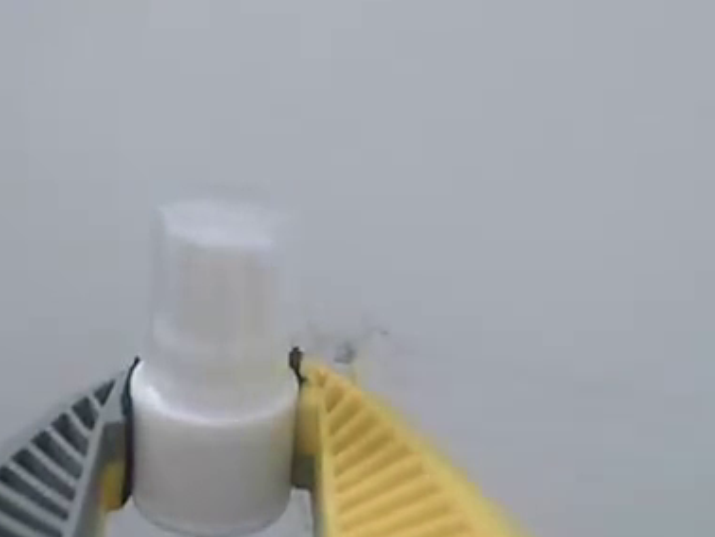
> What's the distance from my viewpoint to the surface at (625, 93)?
0.482 meters.
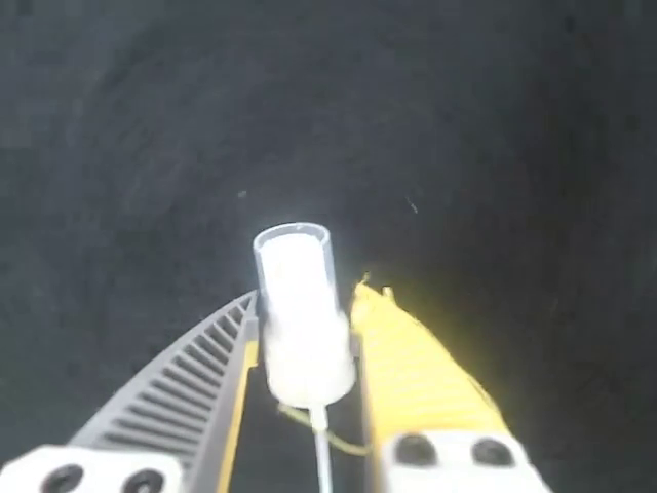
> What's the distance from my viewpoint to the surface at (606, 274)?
0.140 meters.
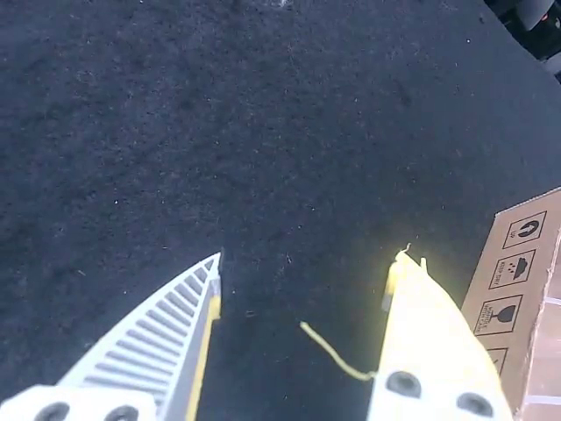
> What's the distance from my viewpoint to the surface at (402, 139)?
0.267 meters.
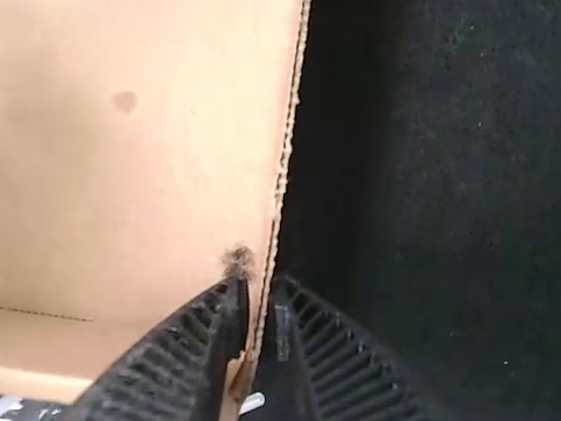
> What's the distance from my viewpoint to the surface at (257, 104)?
0.158 meters.
